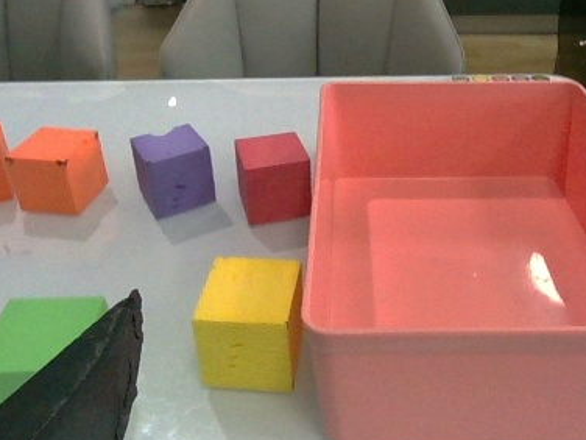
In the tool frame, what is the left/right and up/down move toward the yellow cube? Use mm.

54 mm to the left, 199 mm down

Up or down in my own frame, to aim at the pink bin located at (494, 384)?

Down

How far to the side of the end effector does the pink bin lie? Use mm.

83 mm to the right

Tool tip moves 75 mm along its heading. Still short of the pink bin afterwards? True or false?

True

